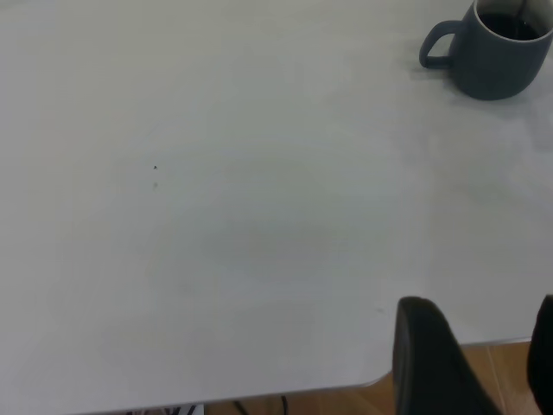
i need the depth for the spot at pixel (502, 202)
~519mm

Let me know the depth of the grey cup seen at (497, 60).
~523mm

Depth reading at the spot at pixel (435, 28)?
~549mm

Give the depth of the spot at pixel (230, 190) relative to the camera.
~533mm

Tell me: the spot at pixel (114, 367) or the spot at pixel (300, 32), which is nearer the camera?
the spot at pixel (114, 367)

Is the spot at pixel (481, 44) less than 300mm from the camera? Answer yes or no.
no

At what distance from the camera does the spot at pixel (480, 265) appear?
~493mm

